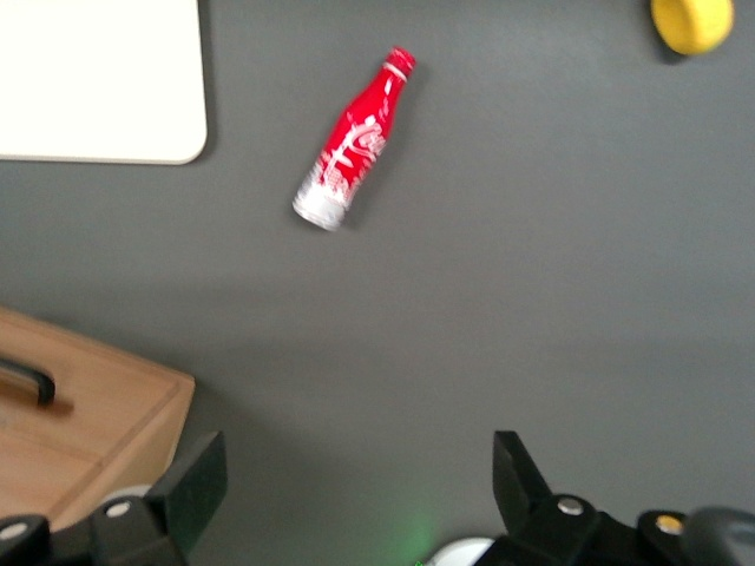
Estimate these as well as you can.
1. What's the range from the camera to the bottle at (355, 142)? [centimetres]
44.3 centimetres
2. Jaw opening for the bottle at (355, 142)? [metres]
0.055 metres
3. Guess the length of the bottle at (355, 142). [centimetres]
19.2 centimetres
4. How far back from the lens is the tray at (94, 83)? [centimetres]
47.1 centimetres
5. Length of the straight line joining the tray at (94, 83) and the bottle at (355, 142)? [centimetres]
28.6 centimetres
